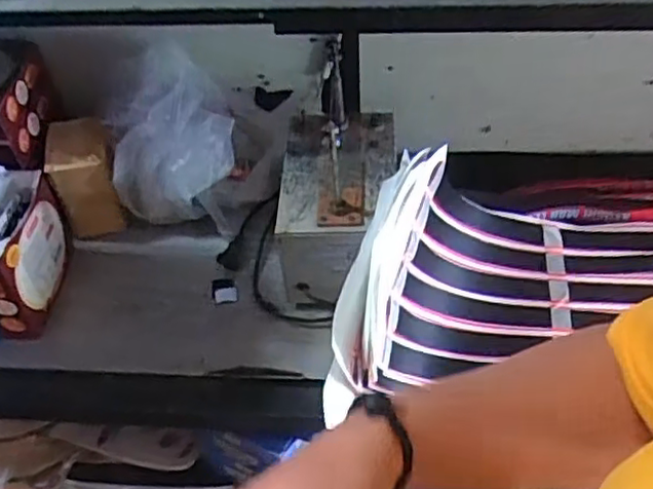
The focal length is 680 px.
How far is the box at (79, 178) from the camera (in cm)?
81.7
